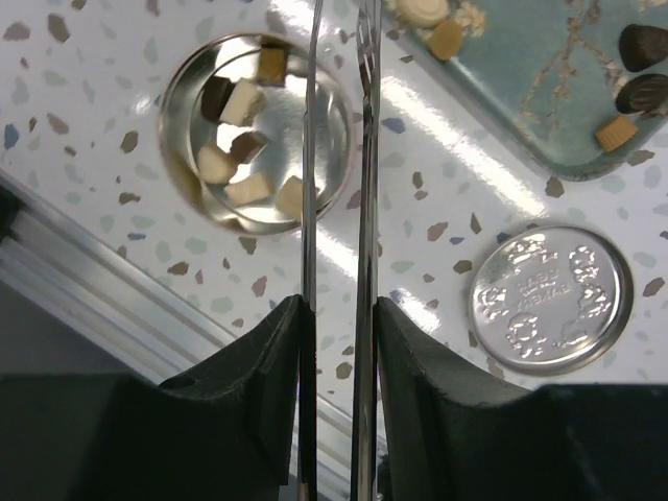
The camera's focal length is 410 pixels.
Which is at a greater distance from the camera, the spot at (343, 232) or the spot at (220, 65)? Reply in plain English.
My answer is the spot at (343, 232).

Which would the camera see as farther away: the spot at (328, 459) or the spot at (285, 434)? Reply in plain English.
The spot at (328, 459), I'd say.

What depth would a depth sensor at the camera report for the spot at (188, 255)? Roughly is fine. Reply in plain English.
It's about 36 cm away.

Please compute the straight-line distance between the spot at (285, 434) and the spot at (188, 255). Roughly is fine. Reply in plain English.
About 29 cm apart.

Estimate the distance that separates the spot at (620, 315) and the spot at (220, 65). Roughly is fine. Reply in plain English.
approx 39 cm

